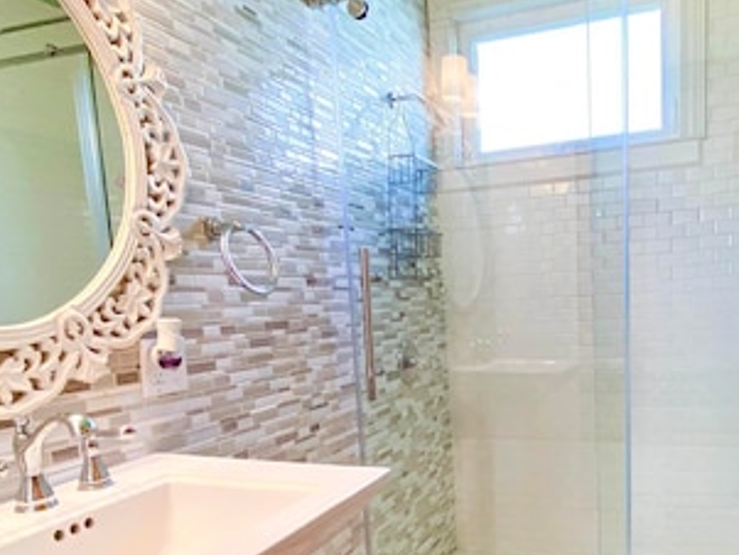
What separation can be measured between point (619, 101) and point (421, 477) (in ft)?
5.08

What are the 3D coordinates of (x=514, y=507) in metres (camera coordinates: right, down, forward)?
(0.60, 0.95, 2.44)

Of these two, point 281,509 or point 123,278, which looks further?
point 123,278

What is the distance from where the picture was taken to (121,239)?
4.29ft

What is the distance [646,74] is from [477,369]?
1.26 metres

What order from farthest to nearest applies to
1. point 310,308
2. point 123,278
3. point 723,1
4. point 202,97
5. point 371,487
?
1. point 723,1
2. point 310,308
3. point 202,97
4. point 123,278
5. point 371,487

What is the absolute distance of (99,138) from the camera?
133 centimetres

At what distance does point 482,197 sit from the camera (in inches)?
101

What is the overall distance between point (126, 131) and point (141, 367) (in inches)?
17.3

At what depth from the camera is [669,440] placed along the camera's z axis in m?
2.27

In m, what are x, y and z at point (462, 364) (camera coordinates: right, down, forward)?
(0.40, 0.37, 2.57)

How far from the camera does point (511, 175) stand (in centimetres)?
252

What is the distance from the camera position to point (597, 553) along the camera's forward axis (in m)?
2.22

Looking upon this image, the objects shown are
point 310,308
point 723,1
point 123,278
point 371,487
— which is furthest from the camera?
point 723,1

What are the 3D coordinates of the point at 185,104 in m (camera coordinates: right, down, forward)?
(-0.36, -0.34, 1.50)

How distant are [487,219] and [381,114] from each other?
0.57 m

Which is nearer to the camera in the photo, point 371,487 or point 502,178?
point 371,487

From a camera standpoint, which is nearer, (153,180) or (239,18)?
(153,180)

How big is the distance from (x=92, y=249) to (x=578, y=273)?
1.70m

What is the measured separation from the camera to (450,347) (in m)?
2.58

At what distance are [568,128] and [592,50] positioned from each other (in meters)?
0.27

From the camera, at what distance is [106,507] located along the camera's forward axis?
106cm

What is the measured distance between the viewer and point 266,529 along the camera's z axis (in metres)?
0.86
